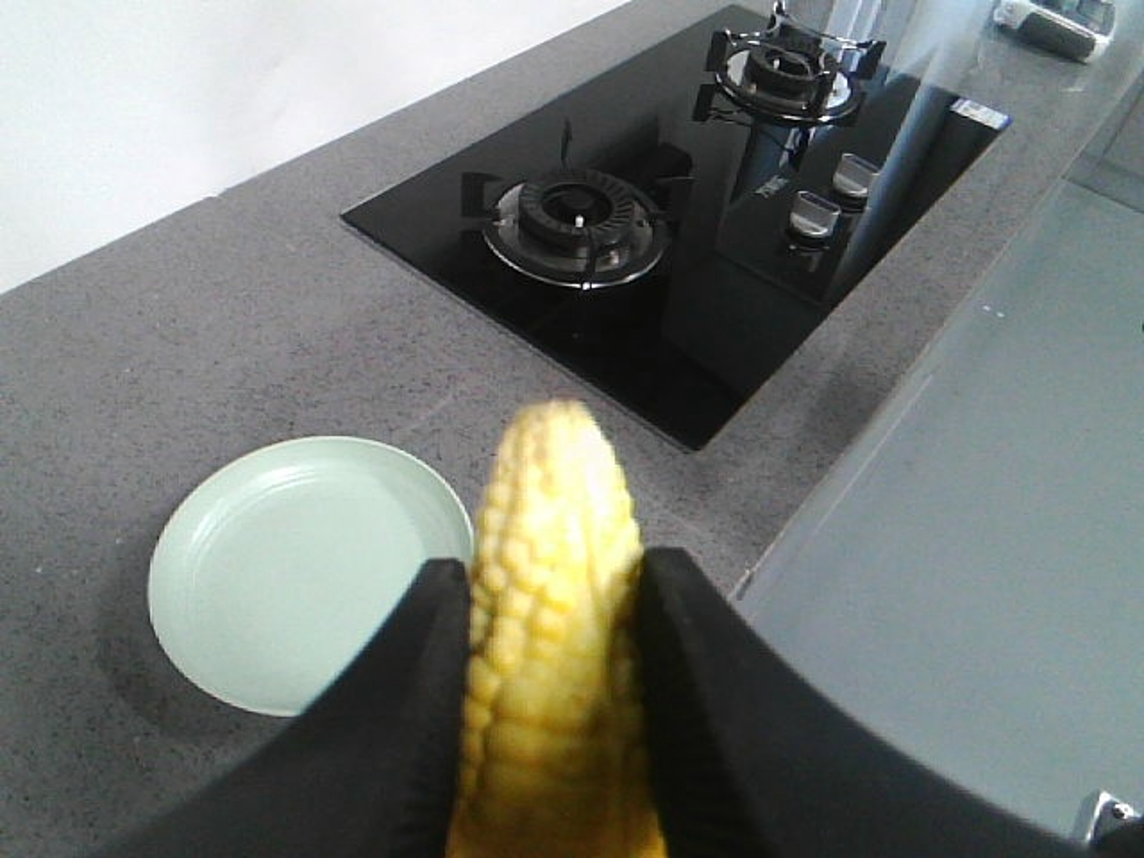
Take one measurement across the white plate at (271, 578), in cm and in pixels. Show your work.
Actual span ~ 18.9 cm
Edges: (175, 665), (410, 455)
Apparent span = sqrt((410 - 175)**2 + (665 - 455)**2) = 315 px
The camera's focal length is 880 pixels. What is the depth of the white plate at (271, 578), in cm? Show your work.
Depth = focal length * actual span / apparent span = 880 * 18.9 / 315 = 52.8 cm
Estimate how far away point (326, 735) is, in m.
0.075
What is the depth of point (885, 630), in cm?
149.2
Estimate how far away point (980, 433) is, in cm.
181.1
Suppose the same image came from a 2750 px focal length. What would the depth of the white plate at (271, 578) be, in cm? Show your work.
Depth = focal length * actual span / apparent span = 2750 * 18.9 / 315 = 165.0 cm
